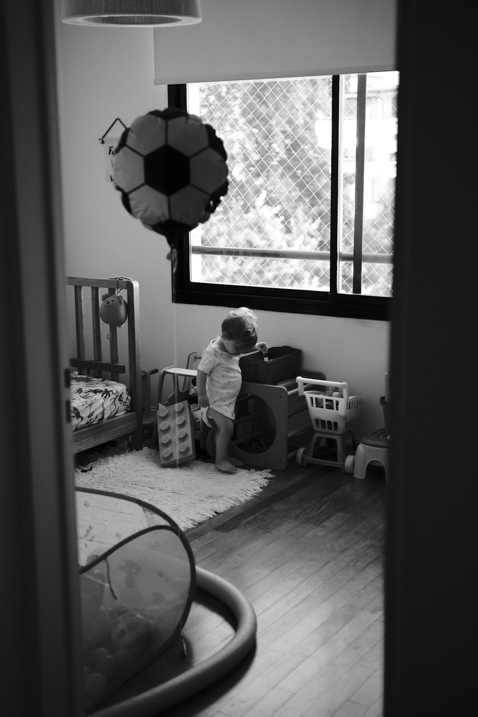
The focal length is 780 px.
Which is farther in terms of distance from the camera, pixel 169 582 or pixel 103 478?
pixel 103 478

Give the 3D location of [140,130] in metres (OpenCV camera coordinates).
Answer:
(-0.18, -0.42, 1.43)

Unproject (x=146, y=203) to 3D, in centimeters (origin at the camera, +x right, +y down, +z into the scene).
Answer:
(-17, -29, 145)

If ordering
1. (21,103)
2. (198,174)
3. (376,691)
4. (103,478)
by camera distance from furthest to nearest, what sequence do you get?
(103,478)
(376,691)
(198,174)
(21,103)

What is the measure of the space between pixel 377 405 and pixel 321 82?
5.14 feet

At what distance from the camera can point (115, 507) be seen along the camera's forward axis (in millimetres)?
2068

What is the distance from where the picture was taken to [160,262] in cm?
429

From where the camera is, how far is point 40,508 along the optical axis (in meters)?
1.22

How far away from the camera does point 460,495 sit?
2.95 ft

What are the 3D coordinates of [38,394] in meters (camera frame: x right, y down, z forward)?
(-0.31, 0.05, 1.20)

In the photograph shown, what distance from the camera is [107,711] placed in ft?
5.76

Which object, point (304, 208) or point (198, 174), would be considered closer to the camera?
point (198, 174)

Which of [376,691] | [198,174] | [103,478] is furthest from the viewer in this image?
[103,478]

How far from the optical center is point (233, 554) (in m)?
2.73

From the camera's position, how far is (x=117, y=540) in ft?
6.63

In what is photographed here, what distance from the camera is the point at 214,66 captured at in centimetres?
381

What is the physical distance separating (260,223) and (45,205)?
9.66 ft

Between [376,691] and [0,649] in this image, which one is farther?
[376,691]

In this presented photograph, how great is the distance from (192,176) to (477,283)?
0.72 m

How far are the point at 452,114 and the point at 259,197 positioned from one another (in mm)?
3214

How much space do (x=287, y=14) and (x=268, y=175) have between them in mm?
754

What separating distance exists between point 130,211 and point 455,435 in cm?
83

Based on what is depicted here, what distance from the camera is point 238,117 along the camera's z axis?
3.97 meters
